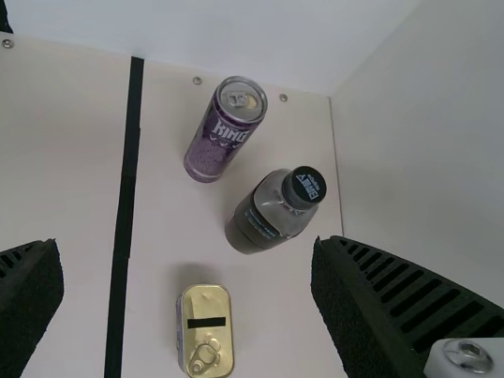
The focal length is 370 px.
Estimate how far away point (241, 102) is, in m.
0.369
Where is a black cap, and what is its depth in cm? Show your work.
Location: (303, 187)
Edge pixels: (289, 203), (319, 173)
Apparent span = sqrt((319 - 289)**2 + (203 - 173)**2) = 42 px
True span ~ 4.1 cm
Distance from the camera = focal length * true span / apparent span = 370 * 4.1 / 42 = 36.1 cm
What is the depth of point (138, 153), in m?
0.485
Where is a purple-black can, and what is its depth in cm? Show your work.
Location: (236, 110)
Edge pixels: (202, 119), (245, 141)
Apparent span = sqrt((245 - 202)**2 + (141 - 119)**2) = 48 px
True span ~ 5.2 cm
Distance from the camera = focal length * true span / apparent span = 370 * 5.2 / 48 = 40.1 cm
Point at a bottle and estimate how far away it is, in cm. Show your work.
Location: (278, 210)
Edge pixels: (254, 188), (299, 232)
Apparent span = sqrt((299 - 254)**2 + (232 - 188)**2) = 63 px
True span ~ 6.4 cm
Distance from the camera = focal length * true span / apparent span = 370 * 6.4 / 63 = 37.6 cm
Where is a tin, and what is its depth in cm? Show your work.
Location: (203, 309)
Edge pixels: (177, 334), (231, 331)
Apparent span = sqrt((231 - 177)**2 + (334 - 331)**2) = 54 px
True span ~ 5.9 cm
Distance from the camera = focal length * true span / apparent span = 370 * 5.9 / 54 = 40.4 cm
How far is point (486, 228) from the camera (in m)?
0.341
